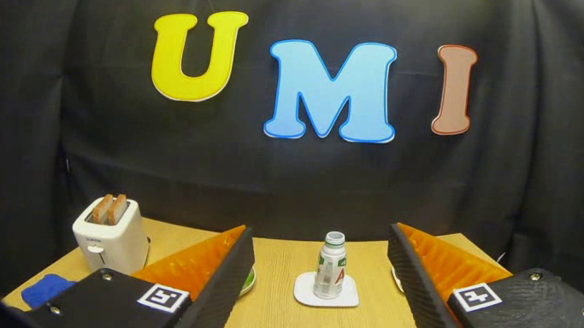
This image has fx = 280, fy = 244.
please estimate depth for the point at (x=116, y=154)
Report lengths in inches. Digits only.
=> 31.7
does the point at (x=253, y=307) sit closer to the lens than the point at (x=298, y=101) does
(Y/N)
=> Y
Where along the depth axis is the point at (x=534, y=232), counting from the camera, in inches? Digits only.
=> 26.9
